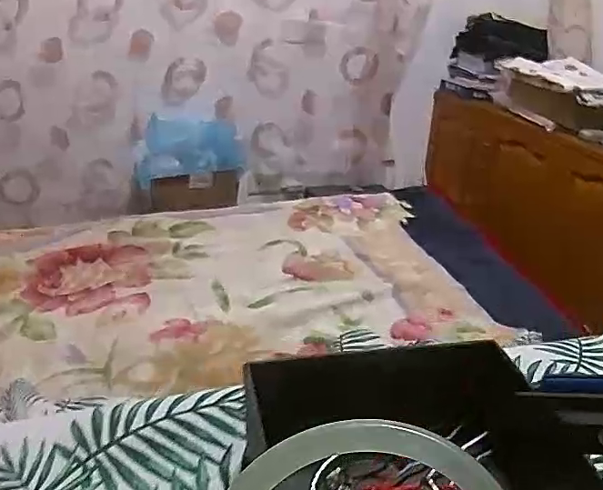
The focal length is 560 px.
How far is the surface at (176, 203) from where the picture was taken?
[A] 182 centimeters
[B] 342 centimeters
A
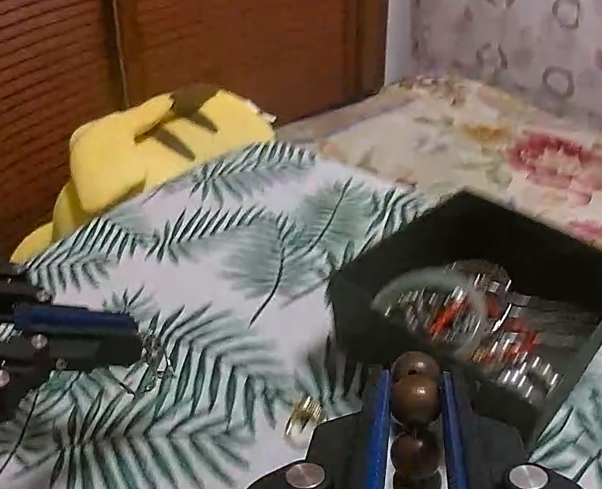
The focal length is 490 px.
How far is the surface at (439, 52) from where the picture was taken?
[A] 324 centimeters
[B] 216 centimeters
B
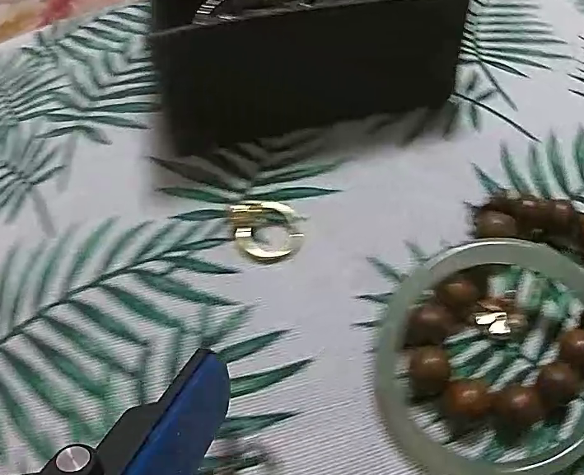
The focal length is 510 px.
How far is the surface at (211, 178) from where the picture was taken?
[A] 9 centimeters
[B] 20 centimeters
B
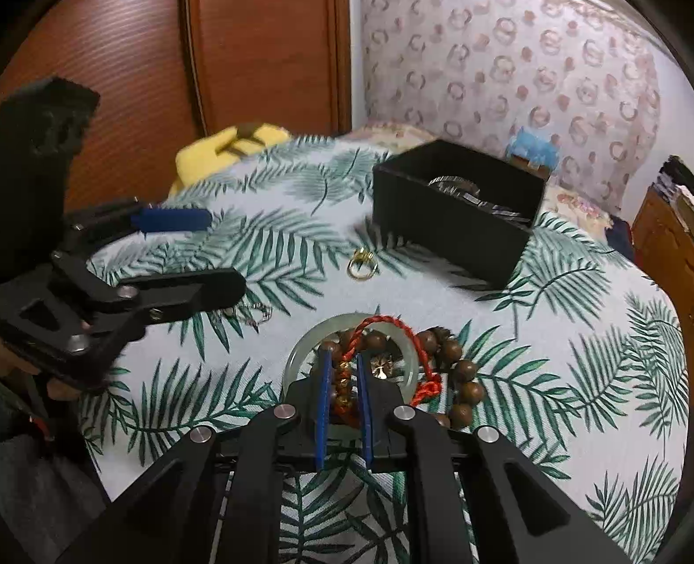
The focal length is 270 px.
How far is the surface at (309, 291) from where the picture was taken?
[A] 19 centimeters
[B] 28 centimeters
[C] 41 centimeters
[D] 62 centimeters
A
